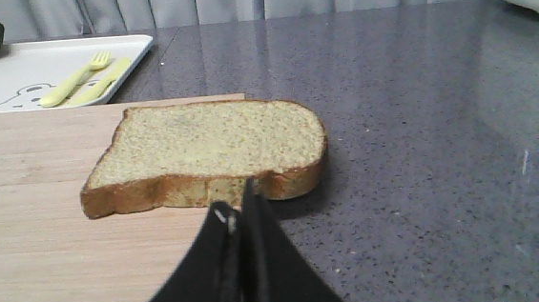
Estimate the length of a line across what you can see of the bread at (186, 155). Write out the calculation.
Physical span ~ 14.1 cm
Edges: (96, 164), (326, 142)
Span in the image = sqrt((326 - 96)**2 + (164 - 142)**2) = 231 px
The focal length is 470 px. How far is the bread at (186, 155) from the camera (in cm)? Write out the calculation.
Depth = focal length * physical span / span in the image = 470 * 14.1 / 231 = 28.7 cm
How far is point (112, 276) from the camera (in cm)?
22.0
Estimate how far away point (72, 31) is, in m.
0.788
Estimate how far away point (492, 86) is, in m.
0.420
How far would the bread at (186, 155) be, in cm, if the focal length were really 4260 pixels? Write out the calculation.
Depth = focal length * physical span / span in the image = 4260 * 14.1 / 231 = 260.0 cm
